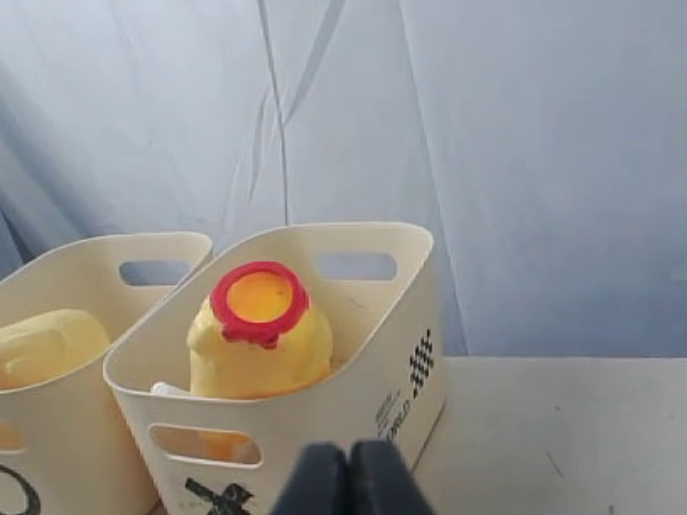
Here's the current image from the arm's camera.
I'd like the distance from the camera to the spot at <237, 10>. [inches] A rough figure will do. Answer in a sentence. Along the camera's viewing axis, the spot at <237, 10> is 31 in out.
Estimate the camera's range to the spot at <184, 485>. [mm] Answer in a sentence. The range from the camera to the spot at <184, 485> is 523 mm.
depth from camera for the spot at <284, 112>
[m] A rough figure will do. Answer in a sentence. The spot at <284, 112> lies at roughly 0.82 m from the camera.
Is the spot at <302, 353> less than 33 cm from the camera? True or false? false
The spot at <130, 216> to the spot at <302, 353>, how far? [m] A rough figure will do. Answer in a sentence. Between the spot at <130, 216> and the spot at <302, 353>, the distance is 0.59 m.
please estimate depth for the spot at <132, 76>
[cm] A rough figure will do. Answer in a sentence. The distance from the camera to the spot at <132, 76> is 87 cm.
